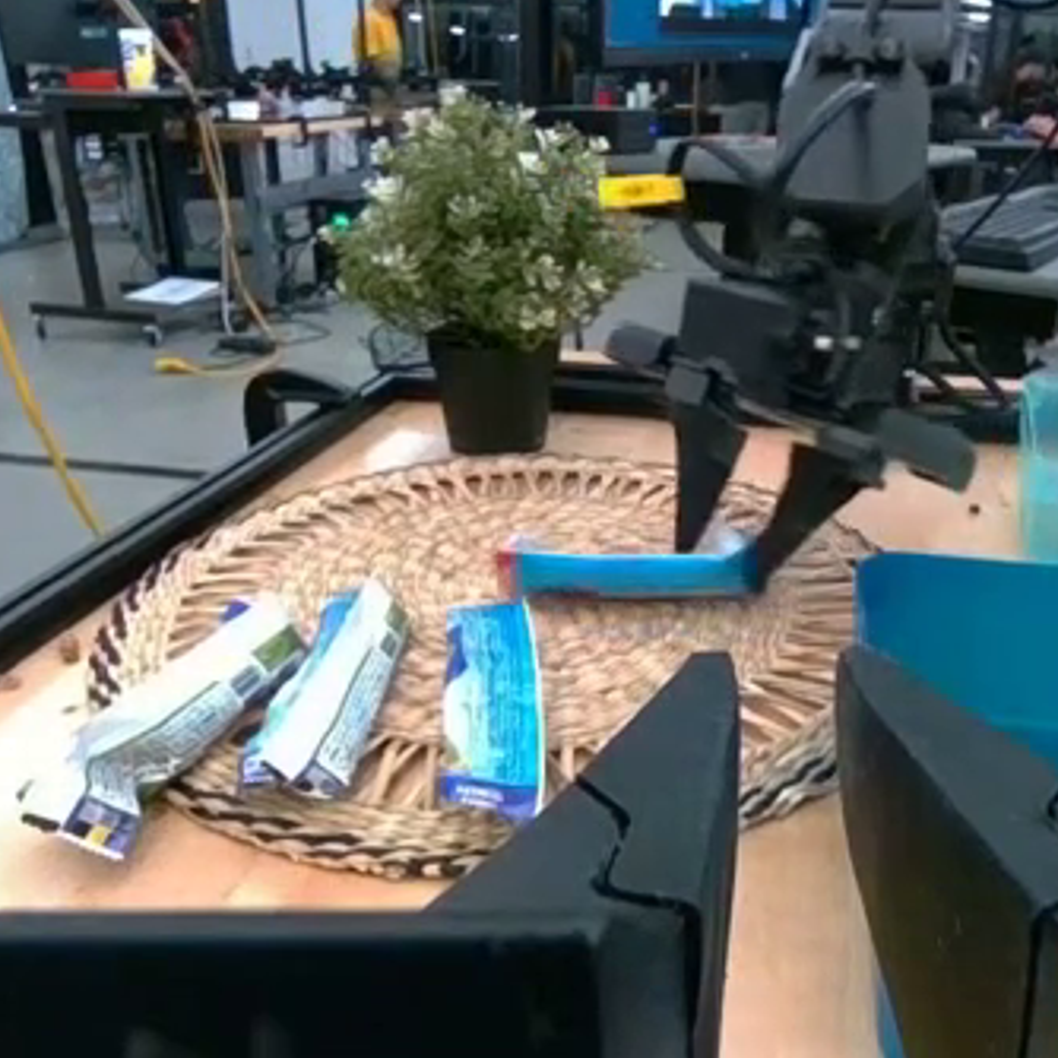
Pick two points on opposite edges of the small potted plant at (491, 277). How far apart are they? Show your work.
Real size: about 13.9 cm
Edge pixels: (368, 208), (578, 326)
Apparent size = sqrt((578 - 368)^2 + (326 - 208)^2) = 241 px
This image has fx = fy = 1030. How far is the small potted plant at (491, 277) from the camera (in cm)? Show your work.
Distance from the camera = focal length * real size / apparent size = 1030 * 13.9 / 241 = 59.4 cm
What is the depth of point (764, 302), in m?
0.412
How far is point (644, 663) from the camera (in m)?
0.439
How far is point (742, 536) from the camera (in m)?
0.545
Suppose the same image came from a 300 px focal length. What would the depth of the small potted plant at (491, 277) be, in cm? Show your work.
Distance from the camera = focal length * real size / apparent size = 300 * 13.9 / 241 = 17.3 cm
